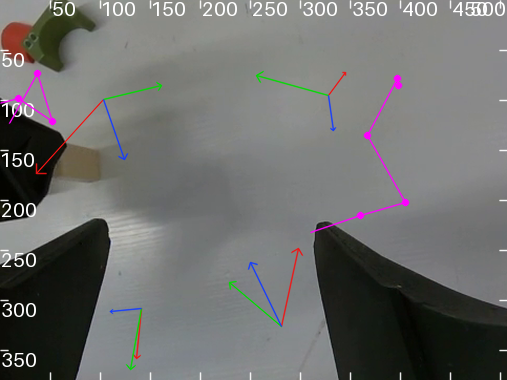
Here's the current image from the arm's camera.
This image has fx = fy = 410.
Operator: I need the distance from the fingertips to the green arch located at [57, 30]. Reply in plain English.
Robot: Estimated at 12.7 inches.
